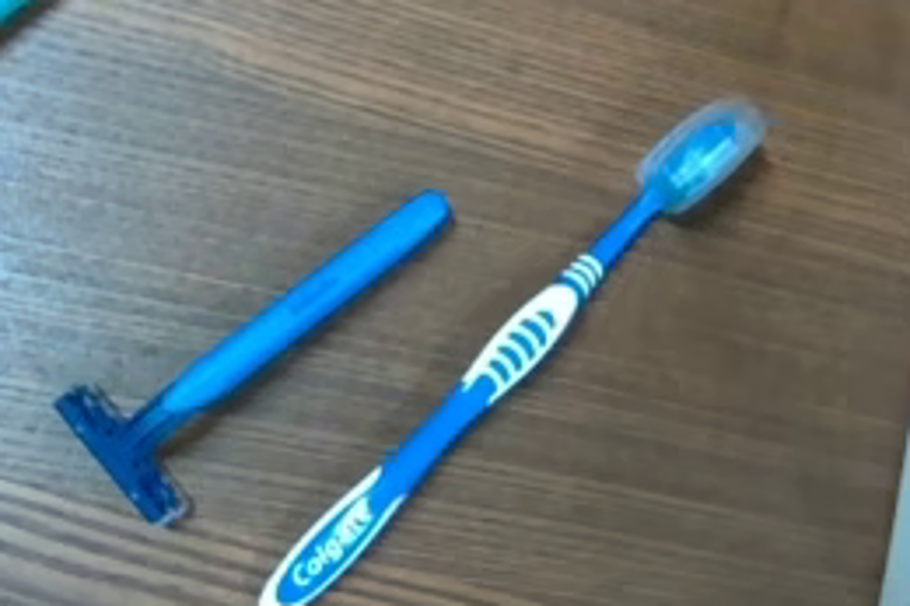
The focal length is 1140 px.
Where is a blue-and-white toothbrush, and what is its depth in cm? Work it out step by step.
Location: (708, 145)
Endpoints: (260, 605), (746, 105)
Size in the image = √((746 − 260)² + (605 − 105)²) = 697 px
Real size ≈ 18.5 cm
Depth = focal length × real size / size in the image = 1140 × 18.5 / 697 = 30.3 cm
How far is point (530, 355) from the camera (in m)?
0.304
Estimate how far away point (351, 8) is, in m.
0.322
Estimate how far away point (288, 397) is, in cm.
30.3
